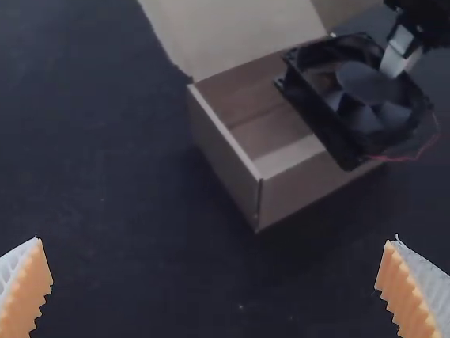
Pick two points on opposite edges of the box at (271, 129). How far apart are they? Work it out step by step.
True size: about 15.3 cm
Edge pixels: (232, 68), (317, 199)
Size in the image = sqrt((317 - 232)^2 + (199 - 68)^2) = 156 px
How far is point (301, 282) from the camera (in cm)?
38.1
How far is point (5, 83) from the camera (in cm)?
55.0
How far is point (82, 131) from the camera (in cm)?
48.9
